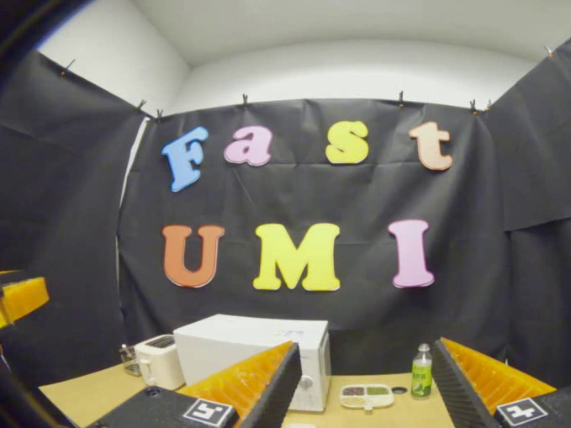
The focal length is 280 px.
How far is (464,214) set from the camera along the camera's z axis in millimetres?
891

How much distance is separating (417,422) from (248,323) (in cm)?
60.7

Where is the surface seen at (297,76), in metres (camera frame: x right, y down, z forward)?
(0.016, -1.185, 1.823)

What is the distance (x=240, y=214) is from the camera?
3.746ft

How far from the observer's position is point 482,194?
2.879ft

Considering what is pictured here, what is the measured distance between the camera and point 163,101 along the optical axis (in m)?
1.872

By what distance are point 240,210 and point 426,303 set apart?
2.838 feet

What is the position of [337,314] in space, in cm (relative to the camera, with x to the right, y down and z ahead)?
(18.0, 42.0, 92.2)

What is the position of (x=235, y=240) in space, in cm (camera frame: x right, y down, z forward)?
(-21.0, 12.2, 110.8)

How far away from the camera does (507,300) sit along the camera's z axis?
709 mm

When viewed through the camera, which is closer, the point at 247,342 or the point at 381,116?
the point at 247,342

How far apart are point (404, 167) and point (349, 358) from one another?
2.950 ft

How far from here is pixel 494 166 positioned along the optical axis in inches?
35.04

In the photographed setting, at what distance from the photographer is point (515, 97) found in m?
0.770

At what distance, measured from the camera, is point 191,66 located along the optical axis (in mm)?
2164

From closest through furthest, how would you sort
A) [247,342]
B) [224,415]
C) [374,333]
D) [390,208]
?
[224,415] < [247,342] < [374,333] < [390,208]

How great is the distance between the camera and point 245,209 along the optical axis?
1143 mm

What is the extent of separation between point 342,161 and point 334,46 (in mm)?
1633

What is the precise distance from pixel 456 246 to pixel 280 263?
69.8 cm

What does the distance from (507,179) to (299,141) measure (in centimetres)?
92.6

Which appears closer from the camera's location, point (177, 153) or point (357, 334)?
point (357, 334)

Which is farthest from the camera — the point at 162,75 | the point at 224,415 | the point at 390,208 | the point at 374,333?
the point at 162,75

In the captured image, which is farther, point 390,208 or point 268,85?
point 268,85
